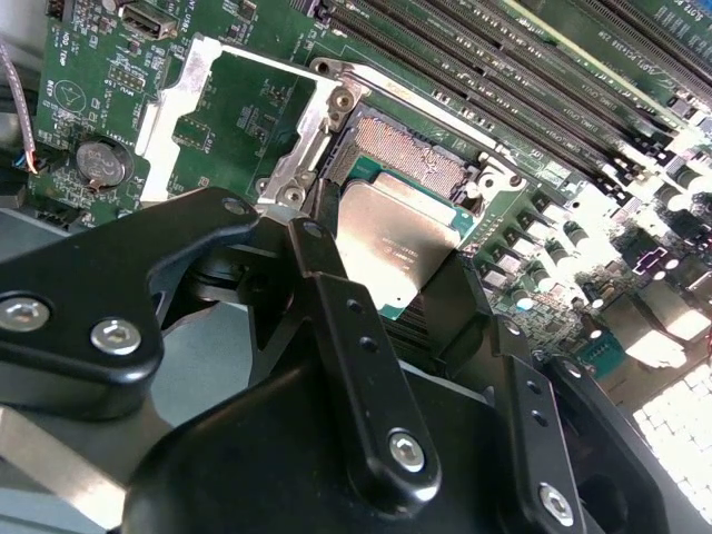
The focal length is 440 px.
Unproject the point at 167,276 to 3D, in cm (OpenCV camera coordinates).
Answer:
(-3.5, 0.2, 8.3)

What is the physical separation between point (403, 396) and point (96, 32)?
0.577 ft

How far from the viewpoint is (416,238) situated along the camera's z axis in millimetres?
148

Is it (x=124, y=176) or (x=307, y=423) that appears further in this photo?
(x=124, y=176)

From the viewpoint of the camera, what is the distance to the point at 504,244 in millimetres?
210

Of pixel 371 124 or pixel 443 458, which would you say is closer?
pixel 443 458

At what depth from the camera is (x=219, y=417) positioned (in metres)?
0.061

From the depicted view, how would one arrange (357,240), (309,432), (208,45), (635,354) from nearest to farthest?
(309,432)
(208,45)
(357,240)
(635,354)

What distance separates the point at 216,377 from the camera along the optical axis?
18.9cm

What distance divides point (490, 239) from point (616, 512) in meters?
0.136

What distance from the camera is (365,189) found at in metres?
0.138

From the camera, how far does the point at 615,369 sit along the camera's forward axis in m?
0.239

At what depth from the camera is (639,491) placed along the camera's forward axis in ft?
0.287

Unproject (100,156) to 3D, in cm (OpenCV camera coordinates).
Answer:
(-10.7, -4.5, 18.3)

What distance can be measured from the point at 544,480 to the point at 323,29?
0.513 feet

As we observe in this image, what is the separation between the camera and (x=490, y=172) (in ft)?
0.607

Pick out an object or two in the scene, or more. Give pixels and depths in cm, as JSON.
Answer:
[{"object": "cpu cover", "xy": [179, 94], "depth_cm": 12.5}]
